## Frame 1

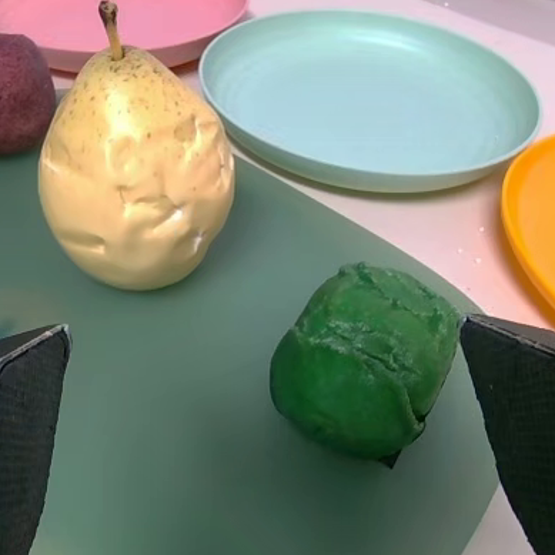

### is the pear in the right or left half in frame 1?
left

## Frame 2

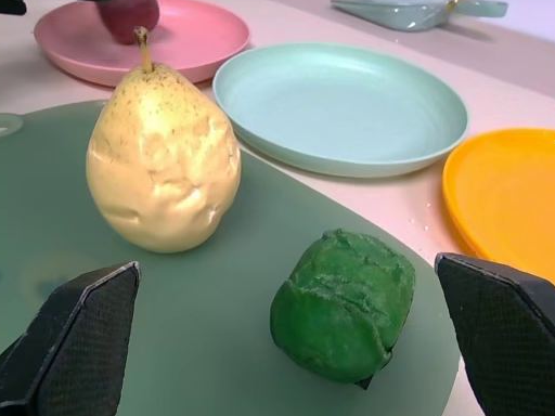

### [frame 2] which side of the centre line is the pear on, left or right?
left

